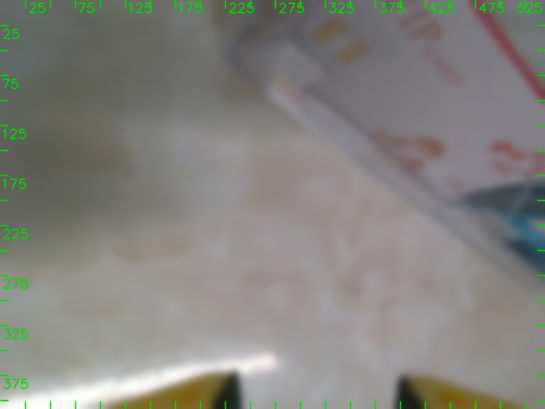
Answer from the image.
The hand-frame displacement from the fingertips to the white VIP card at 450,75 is 3 cm right, 6 cm up and 4 cm forward.
